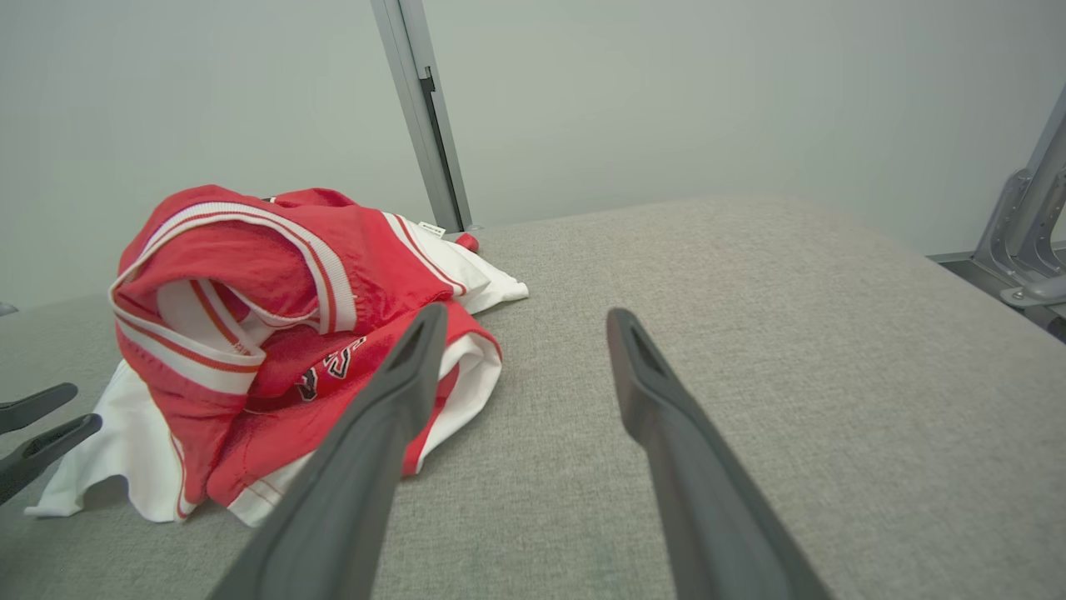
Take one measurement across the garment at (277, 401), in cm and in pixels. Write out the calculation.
True span: about 17.4 cm
Edge pixels: (235, 513), (352, 203)
Apparent span = sqrt((352 - 235)^2 + (513 - 203)^2) = 331 px
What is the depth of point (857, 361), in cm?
21.3
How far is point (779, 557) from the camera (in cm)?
5.4
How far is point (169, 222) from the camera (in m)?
0.17
